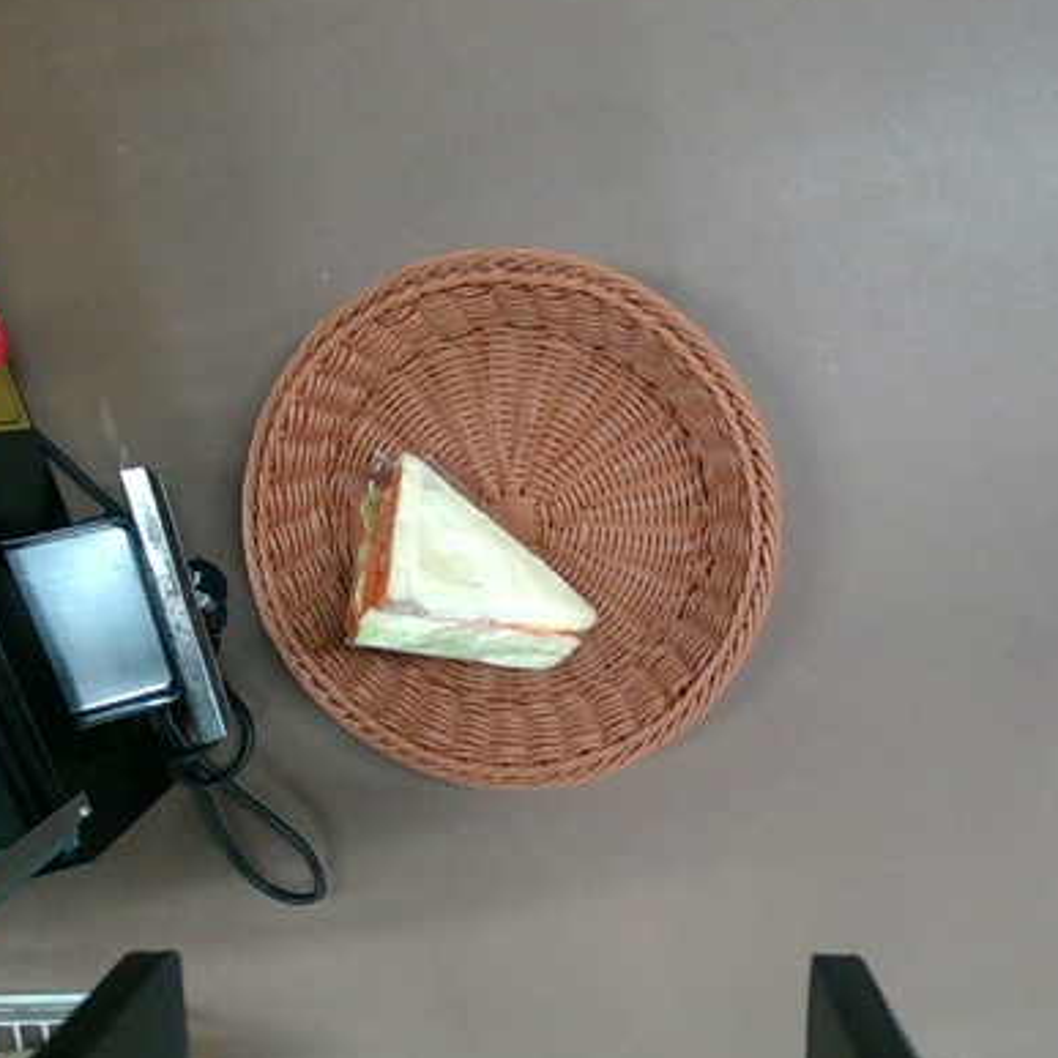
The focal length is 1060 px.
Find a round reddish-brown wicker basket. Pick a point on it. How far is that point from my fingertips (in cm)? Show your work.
Where the fingertips would meet: at (505, 969), depth ≈ 16.3 cm
Round reddish-brown wicker basket: at (646, 425), depth ≈ 59.5 cm
Forward = object depth - fingertip depth = 59.5 - 16.3 = 43.2 cm
Right of the fingertips ≈ 4.7 cm
Down from the fingertips ≈ -16.7 cm
Total distance = sqrt(forward^2 + right^2 + down^2) = sqrt(43.2^2 + 4.7^2 + (-16.7)^2) = 46.6 cm
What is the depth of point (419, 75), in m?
0.571
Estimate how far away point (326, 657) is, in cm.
60.6
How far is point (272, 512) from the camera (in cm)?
58.3
